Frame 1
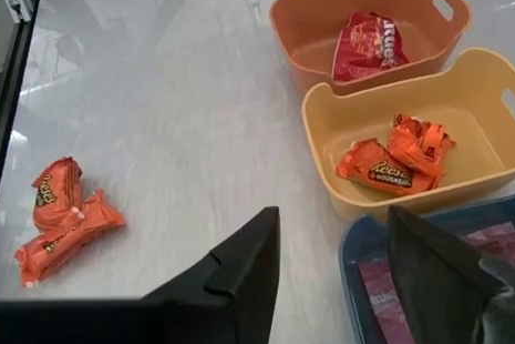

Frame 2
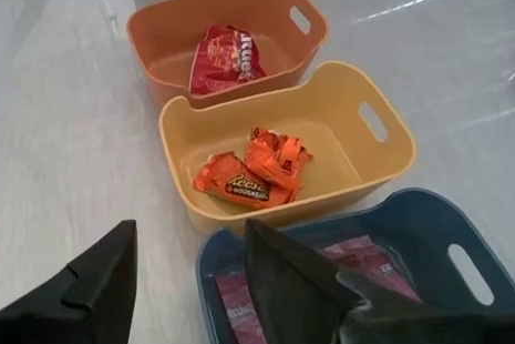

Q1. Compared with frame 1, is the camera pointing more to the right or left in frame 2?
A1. right

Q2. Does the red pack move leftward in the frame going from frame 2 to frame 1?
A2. no

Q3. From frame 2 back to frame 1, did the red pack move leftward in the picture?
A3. no

